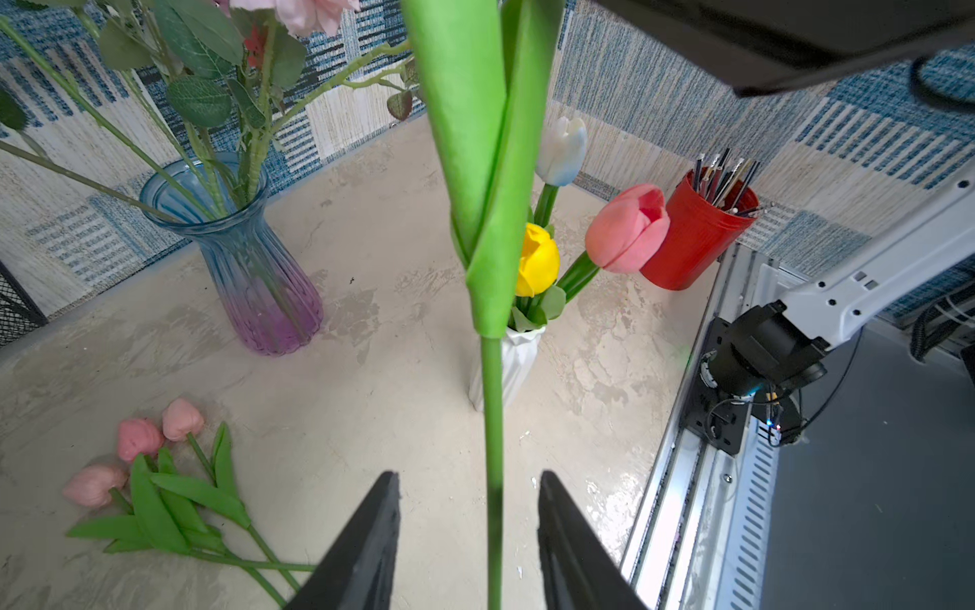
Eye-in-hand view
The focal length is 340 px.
- How far is it from the fingertips to the green stem at pixel (211, 557)?
- roughly 376 mm
- Does the white vase at pixel (519, 344) lie on the left-hand or right-hand side of the gripper?
- right
- Where does the yellow tulip at pixel (540, 250) sit relative to the end effector, in its frame, along all three axes?
- 32 mm to the right, 33 mm up and 90 mm forward
- Given the gripper's current pointing direction, how far ahead of the fingertips is the white vase at pixel (519, 344)?
- roughly 192 mm
